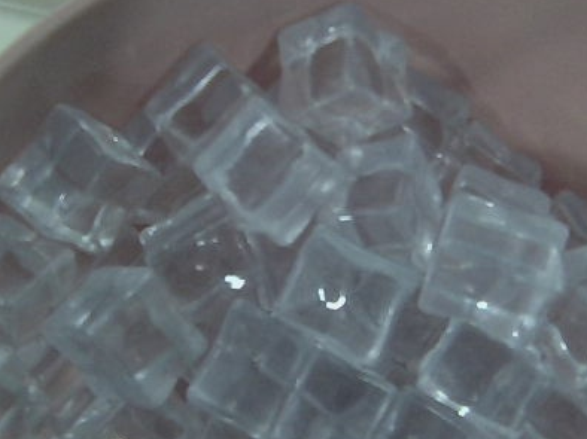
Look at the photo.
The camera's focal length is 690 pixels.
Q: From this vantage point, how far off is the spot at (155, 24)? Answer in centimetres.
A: 13.5
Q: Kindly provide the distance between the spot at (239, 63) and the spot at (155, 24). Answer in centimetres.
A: 2.4
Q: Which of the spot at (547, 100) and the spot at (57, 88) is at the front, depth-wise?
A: spot at (57, 88)
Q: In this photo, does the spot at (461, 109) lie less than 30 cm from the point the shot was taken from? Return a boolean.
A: true
